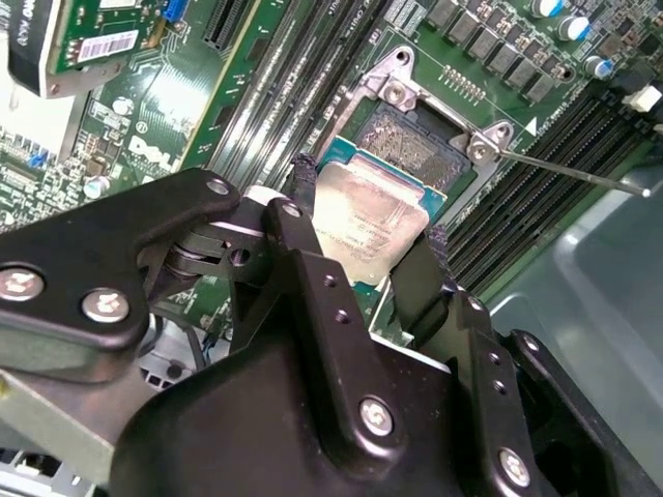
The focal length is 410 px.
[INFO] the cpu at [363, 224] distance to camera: 145 millimetres.
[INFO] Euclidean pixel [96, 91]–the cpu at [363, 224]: 134 millimetres.
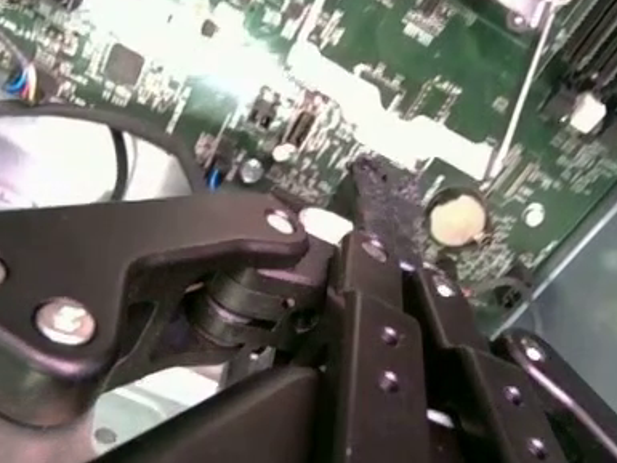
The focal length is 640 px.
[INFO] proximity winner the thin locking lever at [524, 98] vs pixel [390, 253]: Pixel [390, 253].
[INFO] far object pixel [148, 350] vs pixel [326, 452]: Pixel [148, 350].
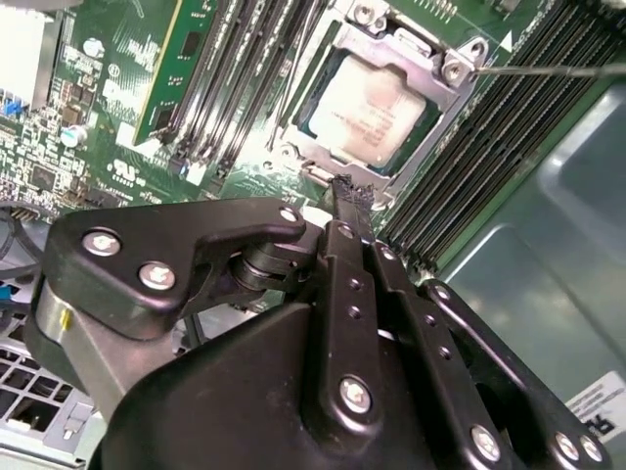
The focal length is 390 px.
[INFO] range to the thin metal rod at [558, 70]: 170 millimetres.
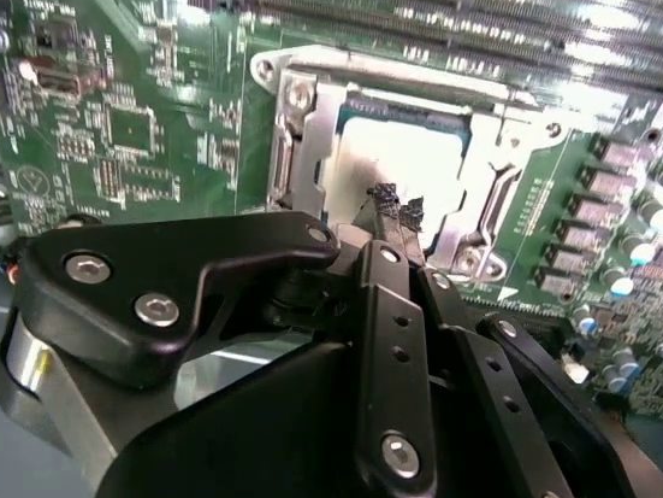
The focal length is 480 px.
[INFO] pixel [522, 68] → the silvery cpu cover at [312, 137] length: 68 millimetres.
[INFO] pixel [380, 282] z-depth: 105 millimetres.
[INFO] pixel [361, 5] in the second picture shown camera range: 193 millimetres.
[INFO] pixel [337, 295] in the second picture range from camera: 104 millimetres.
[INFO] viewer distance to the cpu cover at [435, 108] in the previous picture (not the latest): 178 millimetres.
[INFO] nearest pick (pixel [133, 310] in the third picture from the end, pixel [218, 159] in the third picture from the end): Pixel [133, 310] in the third picture from the end.
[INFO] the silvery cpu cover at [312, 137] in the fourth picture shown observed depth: 156 millimetres.
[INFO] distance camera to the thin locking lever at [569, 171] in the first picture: 144 millimetres.
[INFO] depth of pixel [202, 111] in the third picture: 181 millimetres.
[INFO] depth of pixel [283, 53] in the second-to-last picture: 170 millimetres.
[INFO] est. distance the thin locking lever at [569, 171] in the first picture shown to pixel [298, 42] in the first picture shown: 114 millimetres.
